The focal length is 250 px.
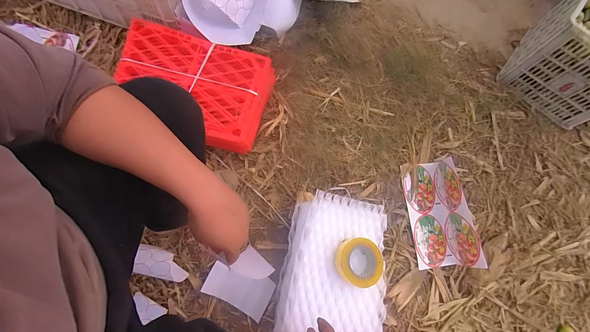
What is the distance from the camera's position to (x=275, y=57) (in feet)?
2.81

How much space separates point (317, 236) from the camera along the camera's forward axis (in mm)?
681

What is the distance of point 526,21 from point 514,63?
1.299 feet

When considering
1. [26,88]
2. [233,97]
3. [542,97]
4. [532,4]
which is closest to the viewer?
[26,88]

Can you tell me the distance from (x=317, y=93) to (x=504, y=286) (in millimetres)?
872

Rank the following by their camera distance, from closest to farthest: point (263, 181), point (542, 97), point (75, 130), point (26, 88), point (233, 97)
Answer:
point (26, 88)
point (75, 130)
point (233, 97)
point (263, 181)
point (542, 97)

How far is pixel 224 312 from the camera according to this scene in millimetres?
727

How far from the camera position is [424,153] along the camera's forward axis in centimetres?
86.9

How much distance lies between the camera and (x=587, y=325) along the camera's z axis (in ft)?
2.62

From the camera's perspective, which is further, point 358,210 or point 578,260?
point 578,260

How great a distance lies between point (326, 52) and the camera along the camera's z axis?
0.89 metres

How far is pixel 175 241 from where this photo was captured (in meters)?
0.76

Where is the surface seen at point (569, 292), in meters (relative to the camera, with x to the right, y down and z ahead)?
(0.892, 0.411, 0.820)

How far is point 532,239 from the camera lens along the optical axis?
83.3 centimetres

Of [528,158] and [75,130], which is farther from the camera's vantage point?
[528,158]

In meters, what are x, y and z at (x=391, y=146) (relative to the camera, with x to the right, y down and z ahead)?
(0.322, -0.065, 0.842)

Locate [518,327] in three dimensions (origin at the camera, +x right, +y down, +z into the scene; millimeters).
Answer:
(696, 502, 786)

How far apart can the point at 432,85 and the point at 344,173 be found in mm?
448

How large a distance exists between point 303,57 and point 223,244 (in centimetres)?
71.9

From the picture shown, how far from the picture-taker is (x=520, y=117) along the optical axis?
90.5 cm

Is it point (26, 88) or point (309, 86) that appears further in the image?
point (309, 86)

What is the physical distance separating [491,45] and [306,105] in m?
0.86

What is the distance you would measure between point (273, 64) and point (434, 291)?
2.899 ft
